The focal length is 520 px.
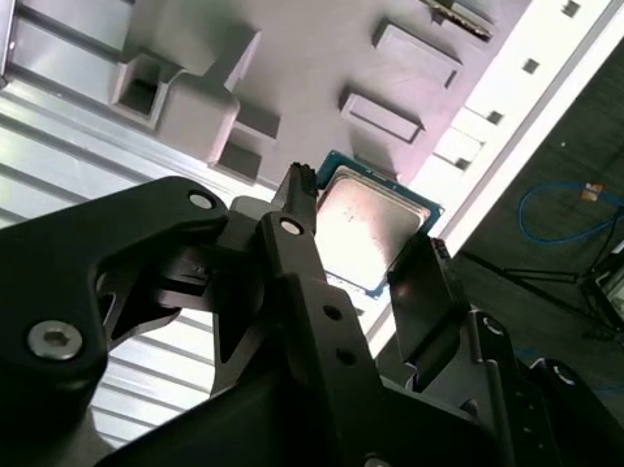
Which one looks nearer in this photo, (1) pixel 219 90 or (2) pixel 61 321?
(2) pixel 61 321

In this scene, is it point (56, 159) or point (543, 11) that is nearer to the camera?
point (543, 11)

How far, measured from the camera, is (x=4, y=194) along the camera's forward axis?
0.405m

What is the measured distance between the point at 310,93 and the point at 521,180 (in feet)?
3.607

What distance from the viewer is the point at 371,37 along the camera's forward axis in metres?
0.334

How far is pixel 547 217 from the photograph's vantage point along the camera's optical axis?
1367mm

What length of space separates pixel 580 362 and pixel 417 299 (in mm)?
1760

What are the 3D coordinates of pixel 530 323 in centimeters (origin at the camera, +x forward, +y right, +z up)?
(154.8, 67.2, -27.6)

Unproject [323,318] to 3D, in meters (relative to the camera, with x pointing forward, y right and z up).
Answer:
(0.086, 0.002, -0.014)

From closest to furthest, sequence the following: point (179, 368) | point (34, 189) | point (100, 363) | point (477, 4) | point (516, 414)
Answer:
point (100, 363)
point (516, 414)
point (477, 4)
point (34, 189)
point (179, 368)

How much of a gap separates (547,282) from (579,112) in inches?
19.13

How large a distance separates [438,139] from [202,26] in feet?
0.574

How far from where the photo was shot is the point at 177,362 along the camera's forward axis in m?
0.496

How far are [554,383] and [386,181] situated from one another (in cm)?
7.4

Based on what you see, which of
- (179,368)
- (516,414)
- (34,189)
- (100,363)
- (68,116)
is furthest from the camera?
(179,368)

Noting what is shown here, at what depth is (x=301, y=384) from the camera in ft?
0.252

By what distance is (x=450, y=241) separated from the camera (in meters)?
0.420

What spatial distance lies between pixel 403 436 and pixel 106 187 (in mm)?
377

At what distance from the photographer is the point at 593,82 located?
1178 mm

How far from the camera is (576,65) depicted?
34.5 centimetres

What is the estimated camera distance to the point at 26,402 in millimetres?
61

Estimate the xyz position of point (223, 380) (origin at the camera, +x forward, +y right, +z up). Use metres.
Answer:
(0.105, -0.018, -0.030)

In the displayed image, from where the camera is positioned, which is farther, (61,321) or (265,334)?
(265,334)
